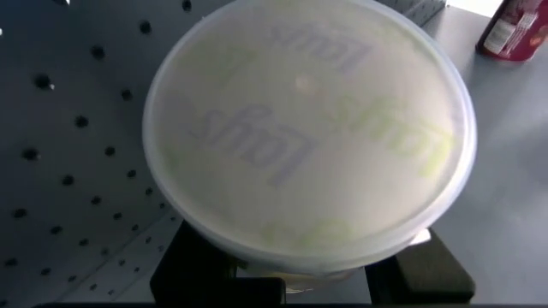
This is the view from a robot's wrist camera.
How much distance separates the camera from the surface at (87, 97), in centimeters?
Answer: It's about 14.7 cm away.
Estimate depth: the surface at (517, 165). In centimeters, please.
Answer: 27.3 cm, roughly.
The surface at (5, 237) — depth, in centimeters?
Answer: Maybe 15.8 cm.
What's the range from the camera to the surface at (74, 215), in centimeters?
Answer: Roughly 18.0 cm from the viewpoint.
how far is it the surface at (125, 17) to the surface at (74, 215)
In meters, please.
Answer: Somewhere around 0.129 m.
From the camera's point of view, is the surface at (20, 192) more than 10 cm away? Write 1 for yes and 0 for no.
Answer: 1
